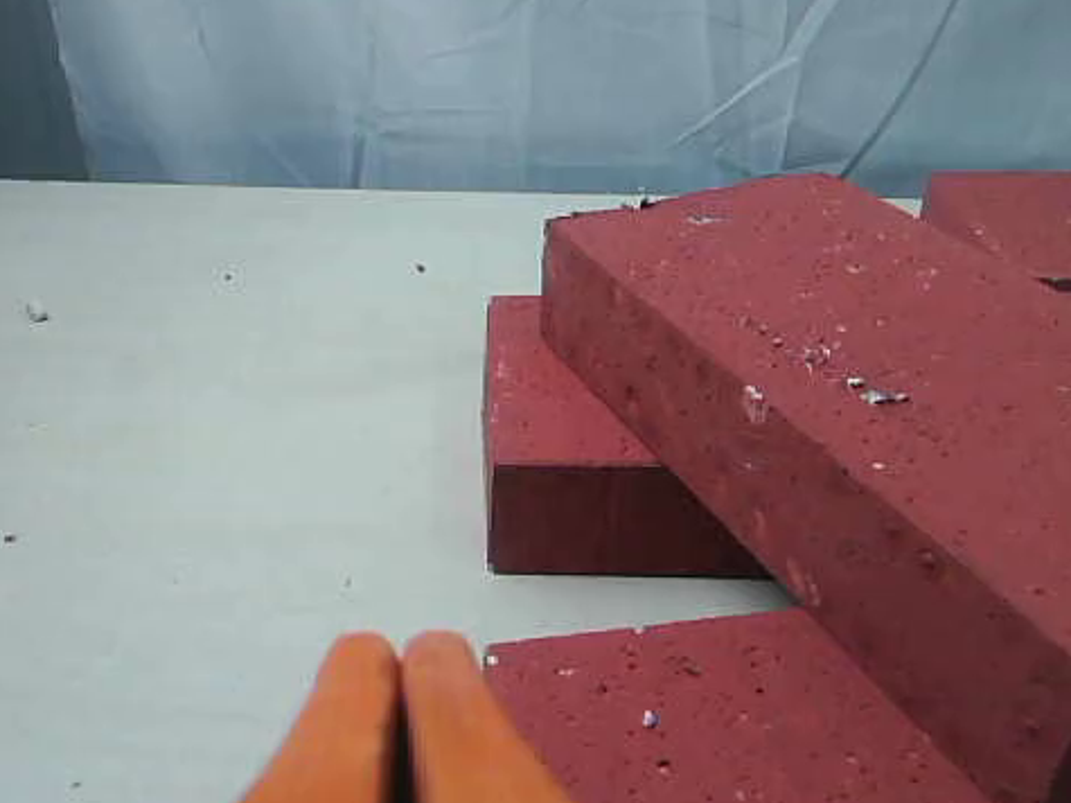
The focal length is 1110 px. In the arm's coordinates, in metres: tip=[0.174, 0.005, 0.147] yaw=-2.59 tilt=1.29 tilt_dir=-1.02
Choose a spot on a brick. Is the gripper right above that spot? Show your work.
Brick: pixel (742, 319)
Going straight down, the gripper lands: below the picture
Offset right in the picture ≈ 0.108 m
Offset up in the picture ≈ 0.216 m
Picture right, in the arm's axes = (cos(yaw), sin(yaw)) = (cos(-2.59), sin(-2.59)) = (-0.852, -0.524)
Picture up, in the arm's axes = (-sin(yaw), cos(yaw)) = (0.524, -0.852)
Move = offset right × picture right + offset up × picture up = 0.108 × (-0.852, -0.524) + 0.216 × (0.524, -0.852) = (0.021, -0.241) m
Target = tip + move = (0.174, 0.005) + (0.021, -0.241) = (0.195, -0.236) m
Length of the move = √(0.021² + (-0.241)²) = 0.242 m
Lined up (within 0.02 m)? 0.242 ≥ 0.02, so no
